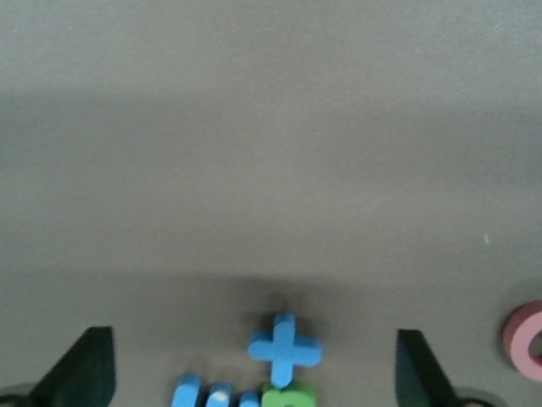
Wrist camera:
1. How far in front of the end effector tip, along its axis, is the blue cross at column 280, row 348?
0.04 m.
